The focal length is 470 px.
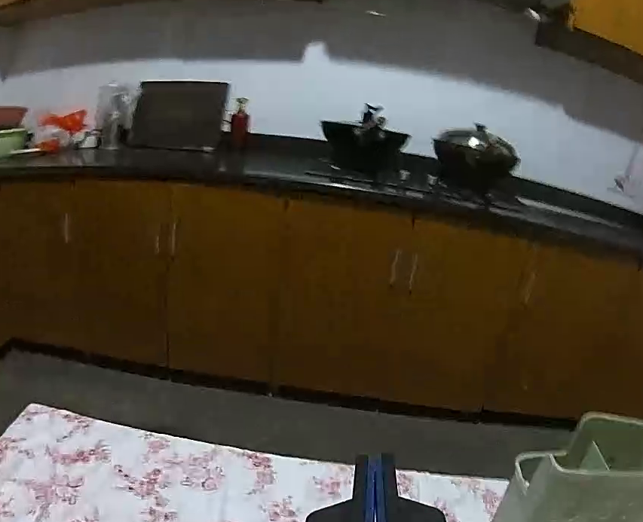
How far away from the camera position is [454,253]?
1391mm

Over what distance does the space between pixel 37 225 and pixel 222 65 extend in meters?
0.980

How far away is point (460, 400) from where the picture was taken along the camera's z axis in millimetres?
1533

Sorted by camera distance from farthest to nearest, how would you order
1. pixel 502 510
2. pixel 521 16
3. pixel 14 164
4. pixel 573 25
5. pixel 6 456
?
1. pixel 521 16
2. pixel 14 164
3. pixel 573 25
4. pixel 6 456
5. pixel 502 510

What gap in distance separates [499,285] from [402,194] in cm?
42.1

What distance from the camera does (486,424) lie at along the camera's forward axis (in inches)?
61.58

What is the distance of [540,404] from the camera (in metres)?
1.502

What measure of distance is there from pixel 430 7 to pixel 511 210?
0.964 metres

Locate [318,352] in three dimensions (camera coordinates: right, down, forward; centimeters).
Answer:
(-1.1, 30.4, 152.9)

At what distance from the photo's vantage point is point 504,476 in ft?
4.190

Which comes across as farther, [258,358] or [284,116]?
[284,116]

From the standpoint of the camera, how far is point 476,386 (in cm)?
151.1

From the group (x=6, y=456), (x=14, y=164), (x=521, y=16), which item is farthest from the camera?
(x=521, y=16)

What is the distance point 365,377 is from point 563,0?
62.43 inches

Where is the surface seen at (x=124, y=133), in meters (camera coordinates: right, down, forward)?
(-0.880, -0.598, 1.911)

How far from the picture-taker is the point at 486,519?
354 mm

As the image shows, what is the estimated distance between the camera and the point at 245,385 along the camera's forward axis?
1.617 metres

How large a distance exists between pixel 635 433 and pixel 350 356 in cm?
126.8

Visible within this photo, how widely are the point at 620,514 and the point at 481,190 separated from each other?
145.8 cm

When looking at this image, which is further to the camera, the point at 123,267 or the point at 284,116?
the point at 284,116

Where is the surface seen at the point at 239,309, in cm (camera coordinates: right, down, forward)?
(-27.1, 15.5, 151.1)

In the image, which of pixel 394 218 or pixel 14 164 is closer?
pixel 394 218

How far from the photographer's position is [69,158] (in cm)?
157.5
